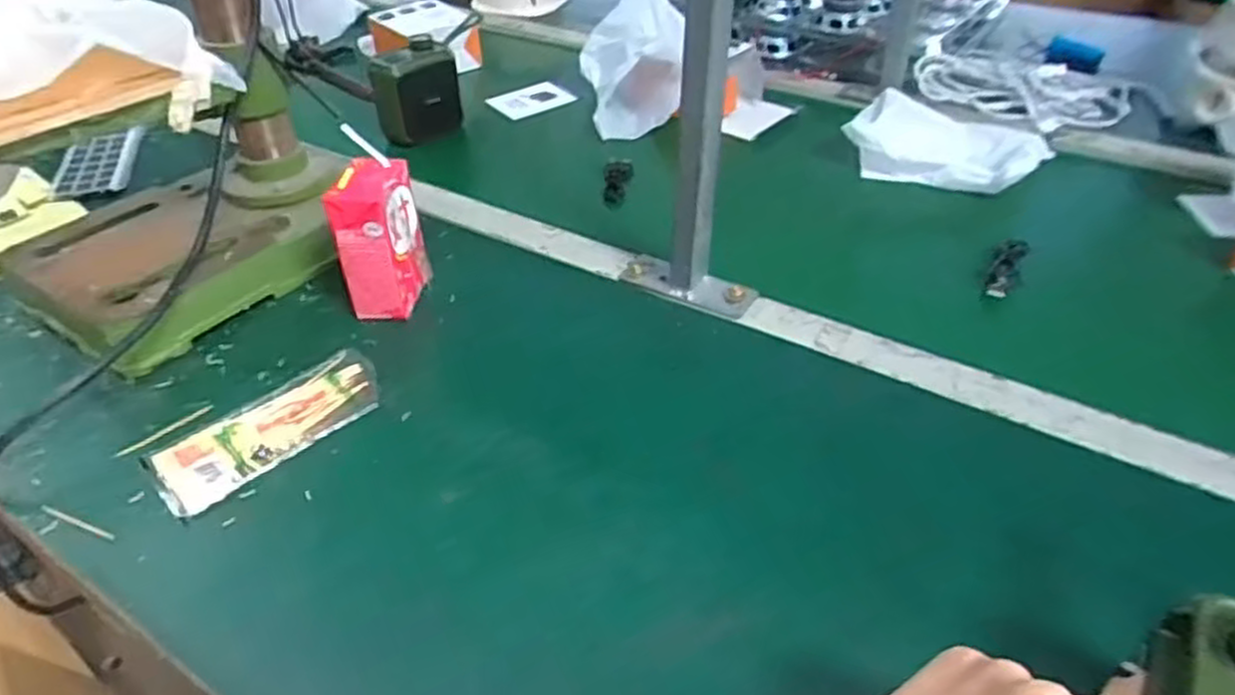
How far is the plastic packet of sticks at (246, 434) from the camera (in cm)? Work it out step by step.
Edges: (158, 493), (376, 374)
Real span ≈ 16.2 cm
Apparent span = √((376 - 158)² + (493 - 374)²) = 248 px
Focal length ≈ 770 px
Distance from the camera = focal length × real span / apparent span = 770 × 16.2 / 248 = 50.3 cm
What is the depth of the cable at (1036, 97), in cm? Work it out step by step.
Edges: (912, 74), (1130, 112)
Real span ≈ 24.6 cm
Apparent span = √((1130 - 912)² + (112 - 74)²) = 221 px
Distance from the camera = focal length × real span / apparent span = 770 × 24.6 / 221 = 85.7 cm
